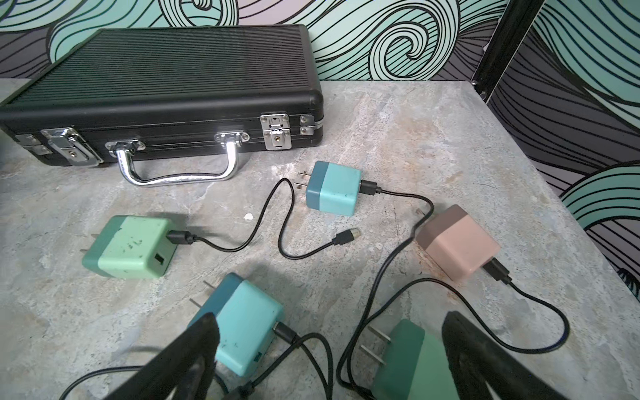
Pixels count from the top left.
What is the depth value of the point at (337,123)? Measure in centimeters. about 30.8 centimeters
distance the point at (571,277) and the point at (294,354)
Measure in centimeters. about 23.2 centimeters
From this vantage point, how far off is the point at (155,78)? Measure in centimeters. about 23.9 centimeters
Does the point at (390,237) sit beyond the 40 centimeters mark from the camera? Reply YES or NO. NO
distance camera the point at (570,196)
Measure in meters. about 0.280 meters
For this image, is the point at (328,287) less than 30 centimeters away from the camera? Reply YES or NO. YES
